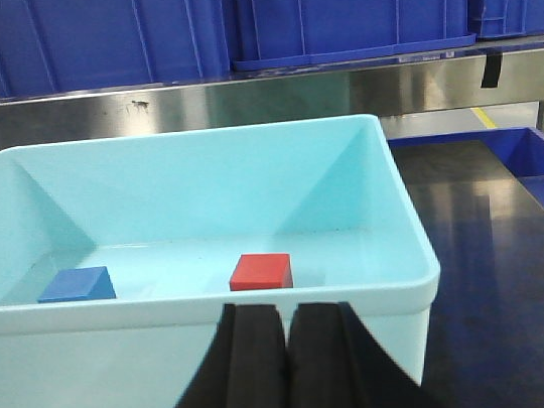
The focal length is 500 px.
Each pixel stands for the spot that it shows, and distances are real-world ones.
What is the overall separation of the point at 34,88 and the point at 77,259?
0.31 m

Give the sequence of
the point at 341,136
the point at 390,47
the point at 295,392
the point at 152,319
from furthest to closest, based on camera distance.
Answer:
the point at 390,47, the point at 341,136, the point at 152,319, the point at 295,392

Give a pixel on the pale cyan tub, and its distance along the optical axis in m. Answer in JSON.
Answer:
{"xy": [64, 379], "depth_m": 0.229}

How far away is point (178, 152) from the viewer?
41.8cm

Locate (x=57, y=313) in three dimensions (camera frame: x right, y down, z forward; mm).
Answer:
(-89, 46, 210)

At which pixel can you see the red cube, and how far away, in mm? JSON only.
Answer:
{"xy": [262, 272], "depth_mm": 323}

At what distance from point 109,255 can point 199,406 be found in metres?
0.39

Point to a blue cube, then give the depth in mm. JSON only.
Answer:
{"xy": [77, 284], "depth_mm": 341}

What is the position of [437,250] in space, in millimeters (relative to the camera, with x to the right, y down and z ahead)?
(130, 36, 388)

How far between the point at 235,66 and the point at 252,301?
0.52 m

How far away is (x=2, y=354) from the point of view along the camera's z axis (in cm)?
22.5

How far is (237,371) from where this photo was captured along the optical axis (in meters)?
0.09

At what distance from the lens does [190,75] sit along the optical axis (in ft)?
2.05

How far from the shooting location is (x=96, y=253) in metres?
0.45

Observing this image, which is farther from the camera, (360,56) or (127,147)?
(360,56)

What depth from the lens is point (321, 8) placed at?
67.0 cm

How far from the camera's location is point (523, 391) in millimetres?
261

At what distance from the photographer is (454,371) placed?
0.914ft

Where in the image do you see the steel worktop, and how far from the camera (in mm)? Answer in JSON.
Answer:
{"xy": [507, 309], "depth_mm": 319}

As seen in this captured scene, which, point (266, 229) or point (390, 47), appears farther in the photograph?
point (390, 47)

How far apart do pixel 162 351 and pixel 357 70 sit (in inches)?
17.26
